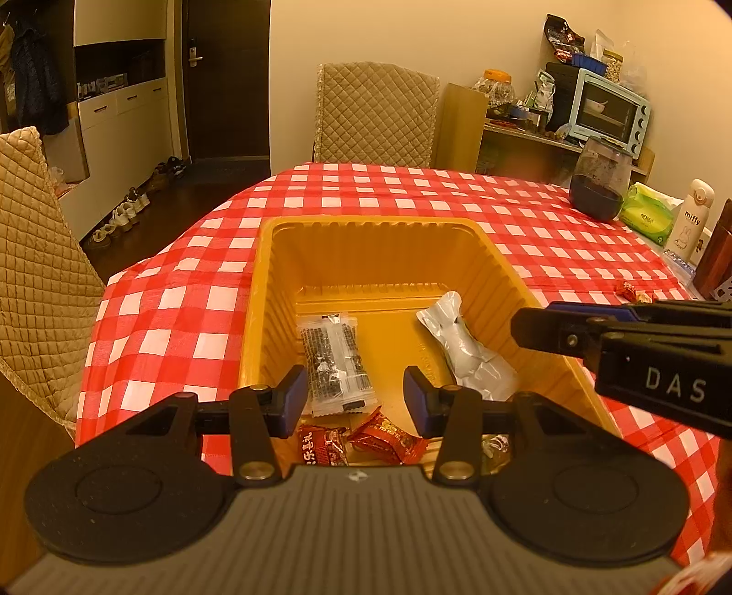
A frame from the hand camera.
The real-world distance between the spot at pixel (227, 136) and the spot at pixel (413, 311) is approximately 3105 millimeters.
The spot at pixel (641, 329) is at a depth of 80 millimeters.
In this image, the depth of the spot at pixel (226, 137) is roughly 2789 millimeters.
